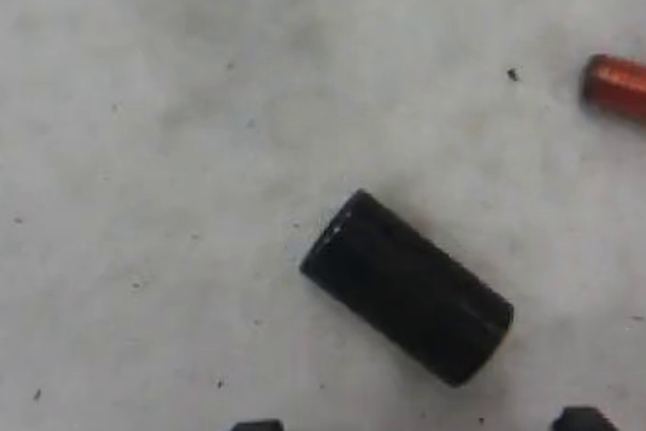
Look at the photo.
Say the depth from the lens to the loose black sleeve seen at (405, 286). The depth is 145 mm.
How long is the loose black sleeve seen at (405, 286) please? 34 mm end to end.
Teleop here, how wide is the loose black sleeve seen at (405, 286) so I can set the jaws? 17 mm
